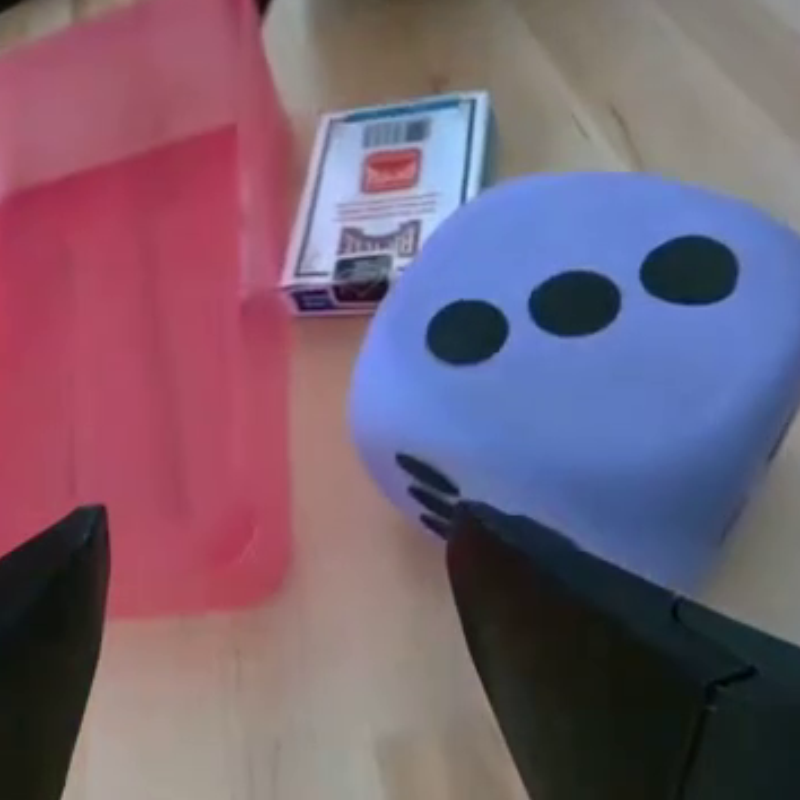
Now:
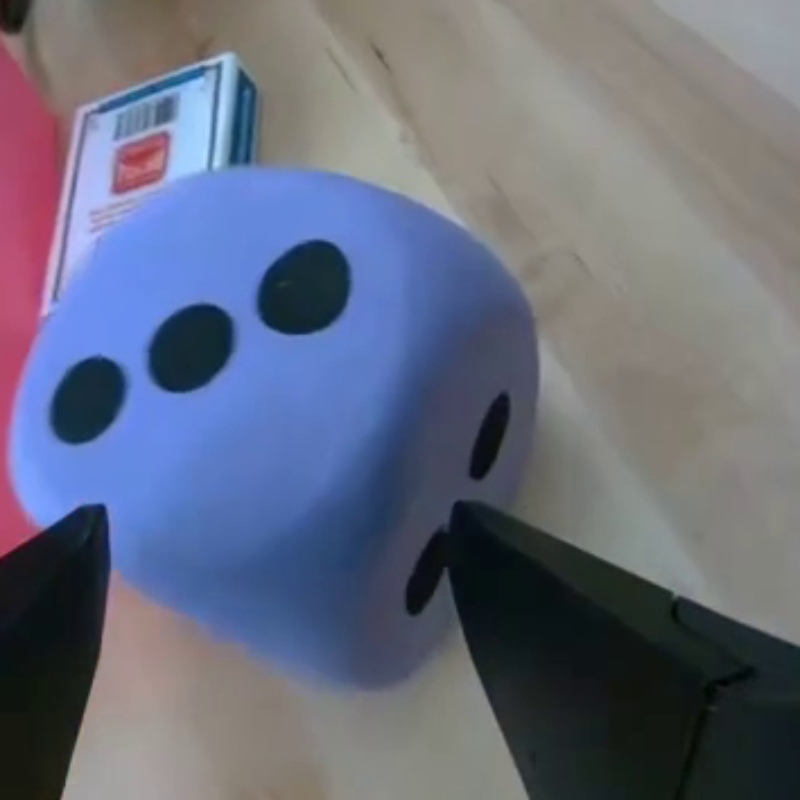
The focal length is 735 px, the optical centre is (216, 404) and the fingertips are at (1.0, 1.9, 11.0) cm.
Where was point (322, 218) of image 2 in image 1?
[699, 214]
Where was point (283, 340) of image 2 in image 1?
[670, 308]
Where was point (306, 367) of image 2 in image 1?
[694, 331]
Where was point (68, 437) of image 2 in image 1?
[450, 358]
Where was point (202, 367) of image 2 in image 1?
[587, 320]
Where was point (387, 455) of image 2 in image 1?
[767, 412]
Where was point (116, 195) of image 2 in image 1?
[365, 194]
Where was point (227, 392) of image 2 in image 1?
[613, 341]
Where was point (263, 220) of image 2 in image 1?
[641, 213]
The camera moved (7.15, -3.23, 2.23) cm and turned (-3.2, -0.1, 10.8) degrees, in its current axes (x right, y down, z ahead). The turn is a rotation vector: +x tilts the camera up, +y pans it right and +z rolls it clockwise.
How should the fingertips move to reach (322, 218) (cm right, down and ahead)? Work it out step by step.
Match in image 1: (699, 214)
Lens distortion: small
With the camera's turn undone = (699, 214) rotated by (3.2, 0.1, -10.8) degrees = (661, 80)
Shift in x = 661 - 322 = 339 px
Pixels from centre = 661 - 216 = 445 px
Depth = (focal length * move right - pixels from centre * move ahead) / shift = (735 * 7.15 - 445 * 2.23) / 339 = (5255.25 - 992.35) / 339 = 4262.9 / 339 = 12.6 cm
Right of the camera = (x - centre x) * depth / focal length = (322 - 216) * 12.6 / 735 = 1.8 cm
Down from the camera = (y - centre y) * depth / focal length = (218 - 404) * 12.6 / 735 = -3.2 cm
From the fingertips = (right, down, depth) - fingertips = (1.8, -3.2, 12.6) - (1.0, 1.9, 11.0) = (0.8, -5.1, 1.6) cm
Would the fingertips close on that exact spot? no
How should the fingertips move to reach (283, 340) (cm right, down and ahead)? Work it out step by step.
Match in image 1: (670, 308)
Lens distortion: small
With the camera's turn undone = (670, 308) rotated by (3.2, 0.1, -10.8) degrees = (647, 181)
Shift in x = 647 - 283 = 364 px
Pixels from centre = 647 - 216 = 431 px
Depth = (focal length * move right - pixels from centre * move ahead) / shift = (735 * 7.15 - 431 * 2.23) / 364 = (5255.25 - 961.13) / 364 = 4294.12 / 364 = 11.8 cm
Right of the camera = (x - centre x) * depth / focal length = (283 - 216) * 11.8 / 735 = 1.1 cm
Down from the camera = (y - centre y) * depth / focal length = (340 - 404) * 11.8 / 735 = -1.0 cm
From the fingertips = (right, down, depth) - fingertips = (1.1, -1.0, 11.8) - (1.0, 1.9, 11.0) = (0.1, -2.9, 0.8) cm
Would the fingertips close on that exact spot? no
